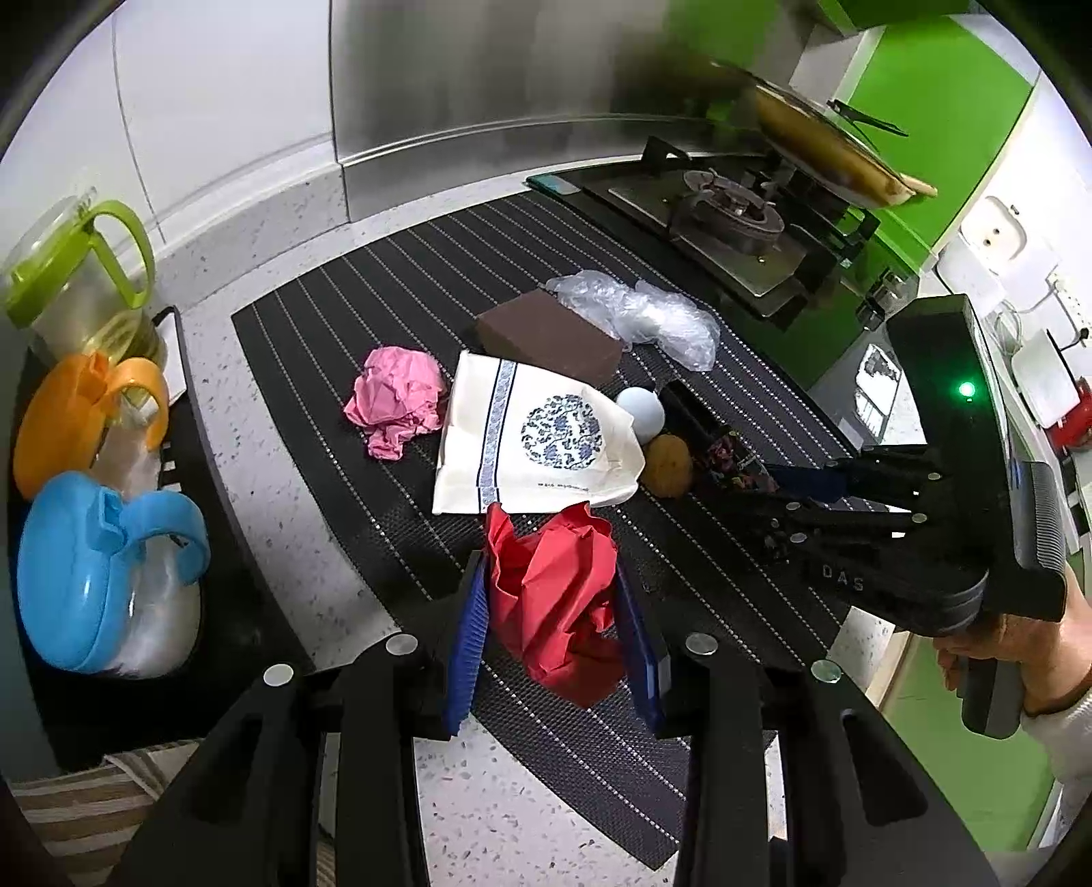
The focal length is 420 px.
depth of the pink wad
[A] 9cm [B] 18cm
B
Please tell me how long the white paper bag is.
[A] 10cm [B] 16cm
A
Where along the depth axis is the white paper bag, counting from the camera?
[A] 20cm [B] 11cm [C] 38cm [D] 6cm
A
